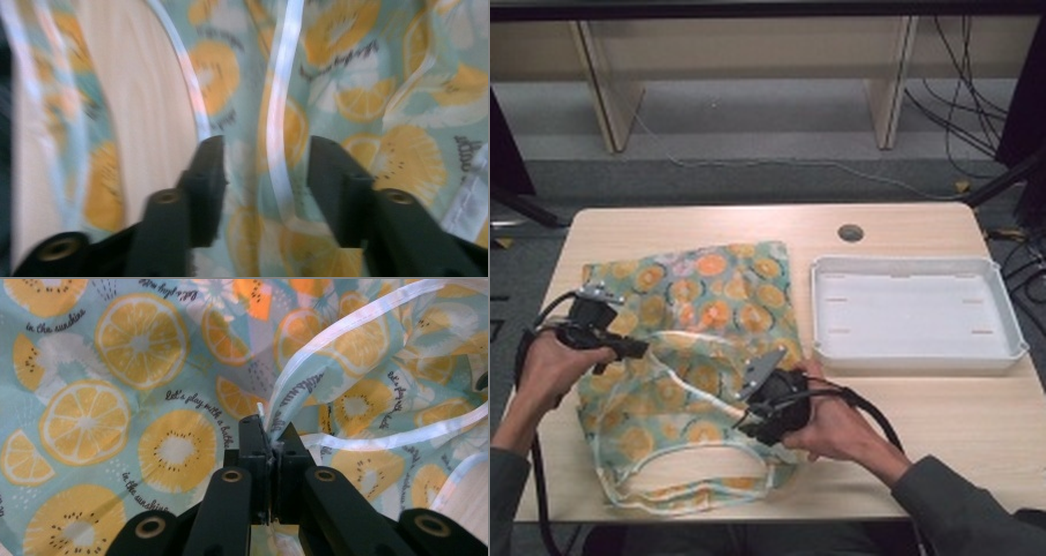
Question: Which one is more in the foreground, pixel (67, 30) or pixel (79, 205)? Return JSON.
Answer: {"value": "pixel (79, 205)"}

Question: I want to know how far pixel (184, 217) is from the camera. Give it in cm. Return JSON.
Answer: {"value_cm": 6.1}

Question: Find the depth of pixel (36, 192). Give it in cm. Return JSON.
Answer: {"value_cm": 13.2}

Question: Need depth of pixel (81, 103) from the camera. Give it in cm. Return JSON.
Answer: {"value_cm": 14.6}

